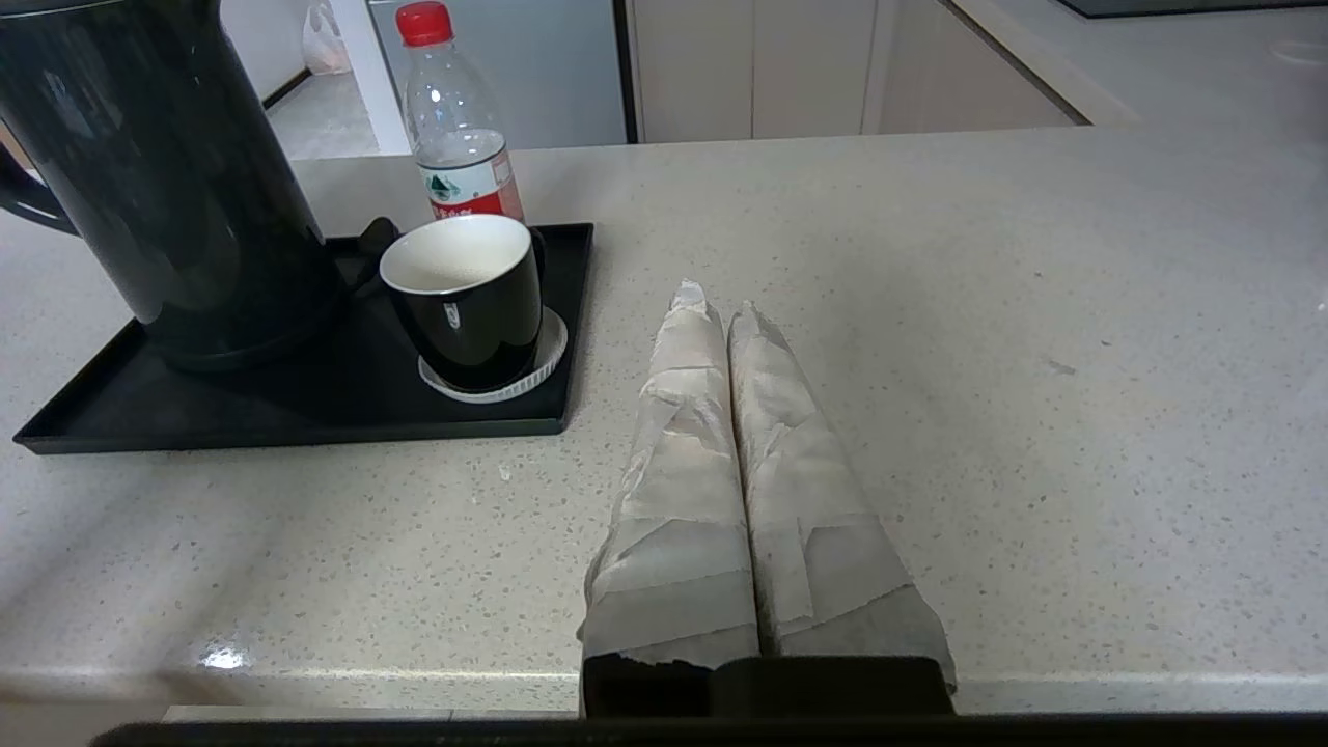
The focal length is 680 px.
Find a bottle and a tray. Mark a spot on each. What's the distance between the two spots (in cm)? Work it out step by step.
Bottle: at (457, 125), depth ~ 44.0 cm
Tray: at (312, 415), depth ~ 43.7 cm
Offset in the image plane ~ 21.1 cm
Depth offset = 44.0 - 43.7 = 0.3 cm
Distance = sqrt(offset in the image plane**2 + depth offset**2) = sqrt(21.1**2 + 0.3**2) = 21.1 cm
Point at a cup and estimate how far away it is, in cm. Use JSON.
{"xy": [467, 296], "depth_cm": 37.3}
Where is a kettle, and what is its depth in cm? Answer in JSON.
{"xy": [157, 176], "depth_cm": 39.7}
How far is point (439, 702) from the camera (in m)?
0.33
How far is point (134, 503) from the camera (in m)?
0.40
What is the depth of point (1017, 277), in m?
0.50
